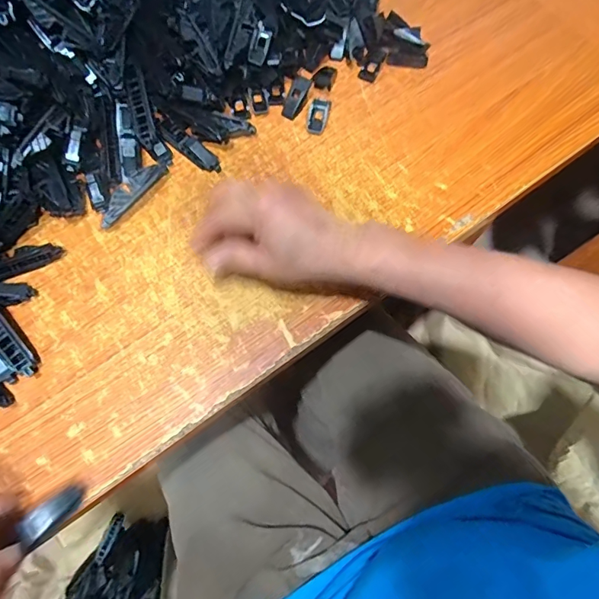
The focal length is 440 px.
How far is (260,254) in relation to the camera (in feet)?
1.09

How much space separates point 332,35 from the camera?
1.502 ft

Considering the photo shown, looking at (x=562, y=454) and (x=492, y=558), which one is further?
(x=562, y=454)

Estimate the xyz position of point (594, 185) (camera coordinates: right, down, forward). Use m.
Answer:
(0.666, -0.258, 1.000)

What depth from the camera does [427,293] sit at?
323 millimetres

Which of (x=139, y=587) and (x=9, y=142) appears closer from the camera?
(x=9, y=142)

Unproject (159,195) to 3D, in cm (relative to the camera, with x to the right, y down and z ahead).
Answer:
(-13.4, -9.9, 42.2)

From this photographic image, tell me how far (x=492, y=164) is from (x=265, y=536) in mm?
420

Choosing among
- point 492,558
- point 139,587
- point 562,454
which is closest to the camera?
point 492,558

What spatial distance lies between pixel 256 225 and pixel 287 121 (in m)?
0.18

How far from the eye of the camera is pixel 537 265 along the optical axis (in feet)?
0.99

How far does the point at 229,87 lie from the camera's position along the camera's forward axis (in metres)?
0.45

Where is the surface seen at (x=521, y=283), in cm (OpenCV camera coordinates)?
(15.2, -1.1, 30.2)

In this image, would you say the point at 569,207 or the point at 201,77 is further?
the point at 569,207

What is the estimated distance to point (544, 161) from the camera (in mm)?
424

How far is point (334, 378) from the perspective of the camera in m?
0.49

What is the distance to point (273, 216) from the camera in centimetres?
31.6

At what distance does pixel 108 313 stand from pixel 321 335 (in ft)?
0.61

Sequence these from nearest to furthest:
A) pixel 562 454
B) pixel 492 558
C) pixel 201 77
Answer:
pixel 492 558
pixel 201 77
pixel 562 454

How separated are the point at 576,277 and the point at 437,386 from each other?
0.684 feet

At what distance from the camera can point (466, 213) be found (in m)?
0.41

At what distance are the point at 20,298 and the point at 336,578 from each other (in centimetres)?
36.7

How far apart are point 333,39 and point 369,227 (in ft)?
0.85
